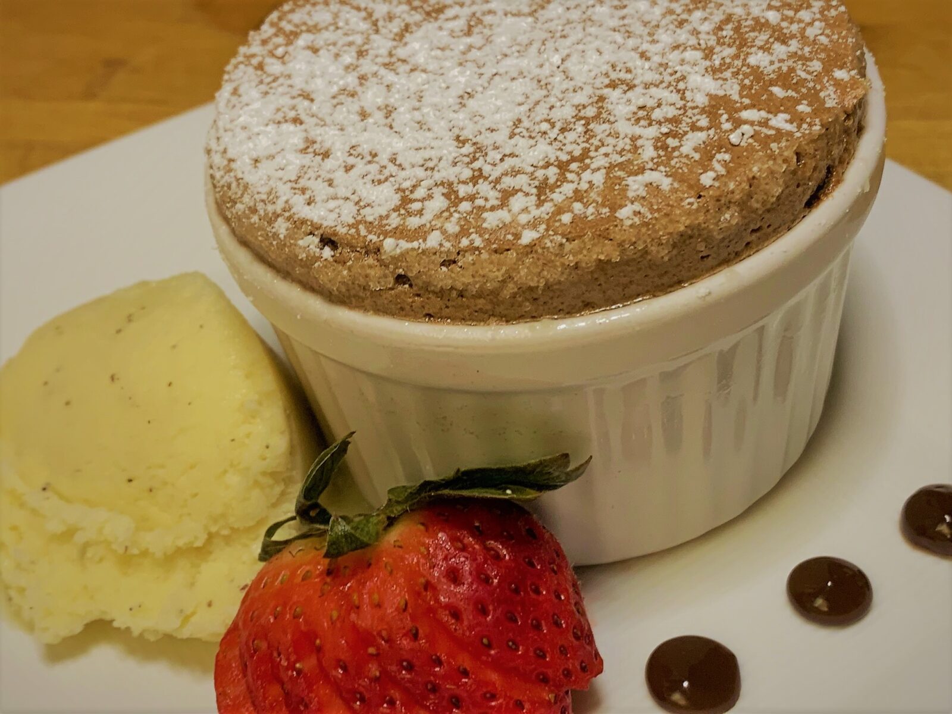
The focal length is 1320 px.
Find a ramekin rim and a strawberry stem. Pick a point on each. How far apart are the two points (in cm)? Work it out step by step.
Ramekin rim: at (617, 312), depth ≈ 16.7 cm
Strawberry stem: at (407, 498), depth ≈ 18.2 cm
Gap across the image ≈ 3.7 cm
Depth gap = 18.2 − 16.7 = 1.5 cm
Total distance = √(gap across the image² + depth gap²) = √(3.7² + 1.5²) = 4.0 cm
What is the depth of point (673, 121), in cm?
17.3
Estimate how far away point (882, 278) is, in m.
0.236
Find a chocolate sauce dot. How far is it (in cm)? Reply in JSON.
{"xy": [829, 590], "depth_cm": 19.2}
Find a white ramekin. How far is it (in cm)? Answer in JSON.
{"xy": [598, 382], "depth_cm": 17.3}
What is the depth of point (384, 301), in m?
0.173
